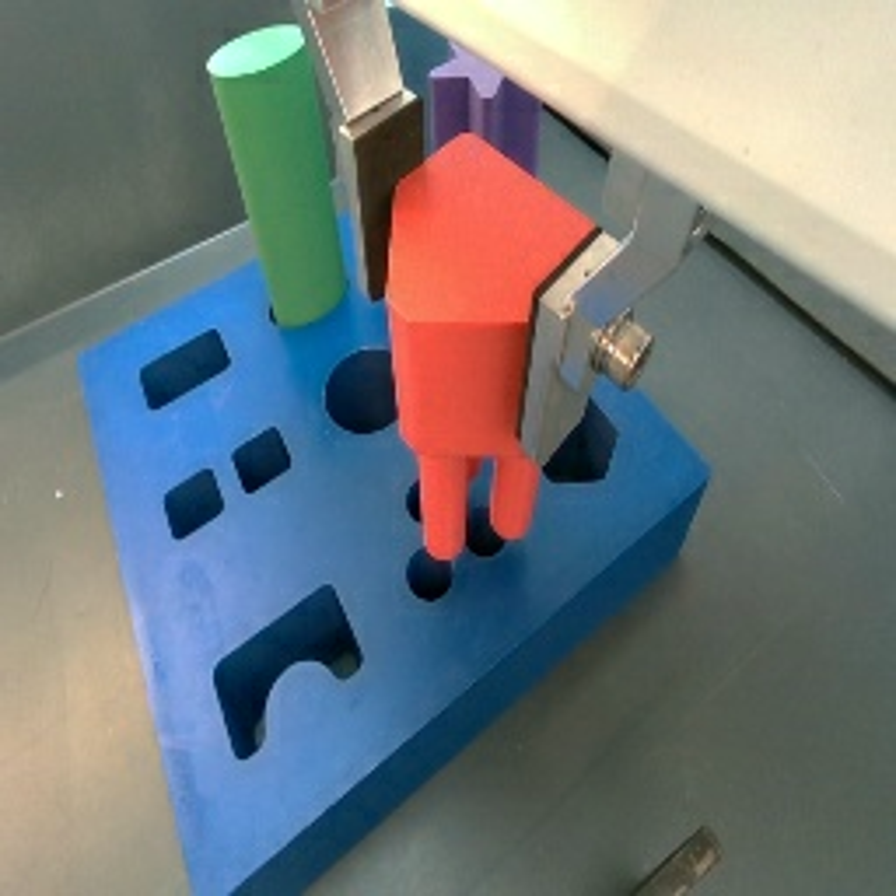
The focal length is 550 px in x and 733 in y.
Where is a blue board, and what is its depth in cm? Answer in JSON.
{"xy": [299, 680], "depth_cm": 20.0}
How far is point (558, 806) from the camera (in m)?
0.221
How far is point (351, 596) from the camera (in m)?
0.215
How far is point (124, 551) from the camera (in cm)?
23.0
